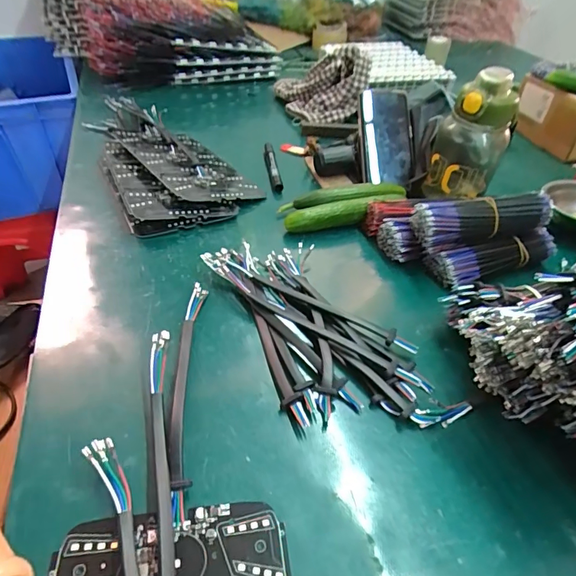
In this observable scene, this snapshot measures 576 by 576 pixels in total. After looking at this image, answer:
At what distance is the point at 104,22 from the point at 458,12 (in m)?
1.056

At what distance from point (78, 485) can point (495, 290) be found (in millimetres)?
364

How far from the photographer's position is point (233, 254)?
0.472m

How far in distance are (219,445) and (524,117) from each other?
2.593 ft

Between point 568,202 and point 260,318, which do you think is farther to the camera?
point 568,202

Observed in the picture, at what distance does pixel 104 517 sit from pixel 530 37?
5.925 feet

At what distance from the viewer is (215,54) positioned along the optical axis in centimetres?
89.8

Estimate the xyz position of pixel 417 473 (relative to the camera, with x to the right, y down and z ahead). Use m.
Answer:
(0.095, 0.136, 0.309)

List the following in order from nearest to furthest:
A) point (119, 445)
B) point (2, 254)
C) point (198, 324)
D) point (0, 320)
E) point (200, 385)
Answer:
point (119, 445) → point (200, 385) → point (198, 324) → point (0, 320) → point (2, 254)

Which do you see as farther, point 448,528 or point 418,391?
point 418,391

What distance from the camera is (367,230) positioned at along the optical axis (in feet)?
1.747

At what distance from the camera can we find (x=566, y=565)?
0.271 metres

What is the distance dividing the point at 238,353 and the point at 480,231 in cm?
29.6

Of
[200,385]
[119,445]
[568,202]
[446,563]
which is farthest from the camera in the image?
[568,202]

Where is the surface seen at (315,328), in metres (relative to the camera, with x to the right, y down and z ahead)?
(0.025, 0.037, 0.385)

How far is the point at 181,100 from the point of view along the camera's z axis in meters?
0.917

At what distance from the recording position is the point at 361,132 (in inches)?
23.91

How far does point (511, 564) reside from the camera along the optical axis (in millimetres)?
269

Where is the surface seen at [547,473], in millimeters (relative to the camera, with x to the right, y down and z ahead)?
(196, 140, 318)

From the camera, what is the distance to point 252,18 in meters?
1.178

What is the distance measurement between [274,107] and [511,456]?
0.817 metres

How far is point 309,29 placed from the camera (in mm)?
1205

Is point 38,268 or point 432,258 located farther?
point 38,268
